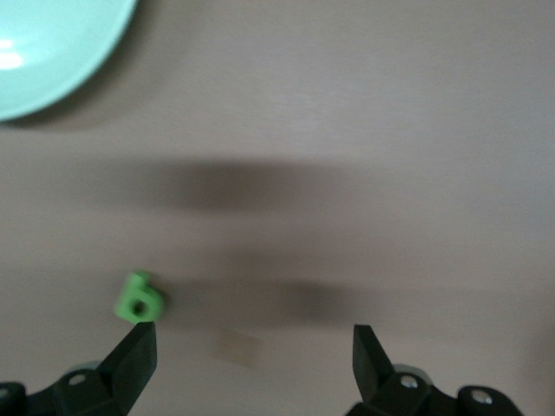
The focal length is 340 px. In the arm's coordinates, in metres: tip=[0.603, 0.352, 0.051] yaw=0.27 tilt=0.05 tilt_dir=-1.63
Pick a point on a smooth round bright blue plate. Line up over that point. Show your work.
Smooth round bright blue plate: pixel (55, 41)
Spot straight below the gripper: (263, 286)
Gap right in the picture ≈ -0.114 m
Gap up in the picture ≈ 0.151 m
Picture right, in the arm's axes = (cos(yaw), sin(yaw)) = (cos(0.27), sin(0.27)) = (0.964, 0.267)
Picture up, in the arm's axes = (-sin(yaw), cos(yaw)) = (-0.267, 0.964)
Move = gap right × picture right + gap up × picture up = -0.114 × (0.964, 0.267) + 0.151 × (-0.267, 0.964) = (-0.150, 0.115) m
New position = tip + move = (0.603, 0.352) + (-0.150, 0.115) = (0.453, 0.467) m
Length of the move = √((-0.150)² + 0.115²) = 0.189 m
Lined up before the move (within 0.02 m)? 0.189 ≥ 0.02, so no
